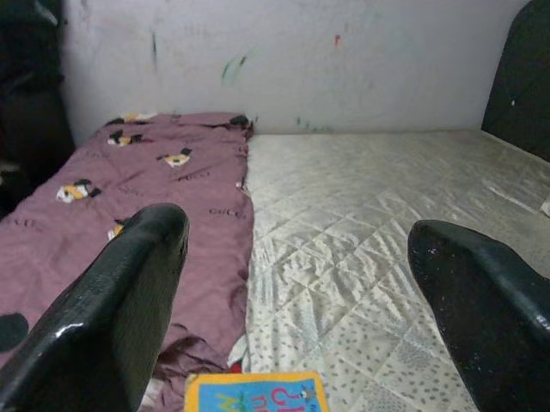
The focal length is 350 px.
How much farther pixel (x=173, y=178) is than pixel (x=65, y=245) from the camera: 29 centimetres.
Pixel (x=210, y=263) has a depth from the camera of 69 centimetres.
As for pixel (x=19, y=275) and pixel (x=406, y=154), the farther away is pixel (x=406, y=154).
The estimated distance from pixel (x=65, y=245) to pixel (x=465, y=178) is 115 centimetres.
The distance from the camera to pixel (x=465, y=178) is 114 centimetres.
